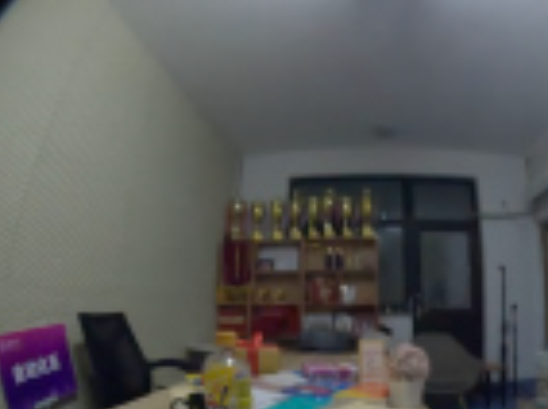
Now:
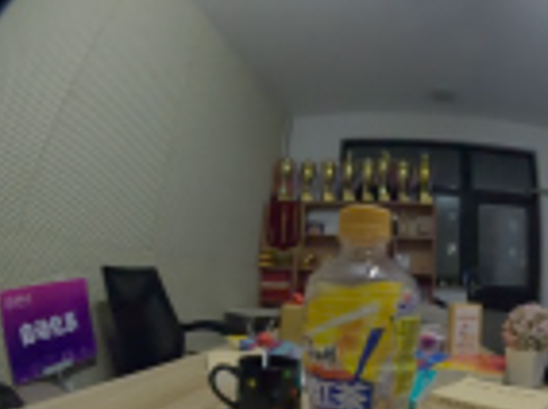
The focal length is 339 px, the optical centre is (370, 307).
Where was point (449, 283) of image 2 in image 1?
[394, 310]
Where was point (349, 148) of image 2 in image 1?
[295, 186]
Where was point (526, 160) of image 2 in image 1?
[467, 186]
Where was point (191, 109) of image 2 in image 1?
[148, 160]
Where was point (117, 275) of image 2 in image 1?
[92, 320]
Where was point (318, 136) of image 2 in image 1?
[267, 175]
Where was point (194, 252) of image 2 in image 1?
[156, 294]
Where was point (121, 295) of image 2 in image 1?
[96, 337]
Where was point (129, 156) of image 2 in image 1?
[95, 209]
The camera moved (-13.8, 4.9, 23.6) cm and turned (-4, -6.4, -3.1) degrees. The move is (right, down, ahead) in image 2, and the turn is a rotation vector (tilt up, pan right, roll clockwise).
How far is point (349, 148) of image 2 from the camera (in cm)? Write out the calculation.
Match in image 1: (295, 186)
Lens distortion: too large to triangulate
Depth by eye: about 369.1 cm
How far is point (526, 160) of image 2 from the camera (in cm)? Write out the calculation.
Match in image 1: (467, 186)
Lens distortion: too large to triangulate
Depth by eye: about 354.2 cm
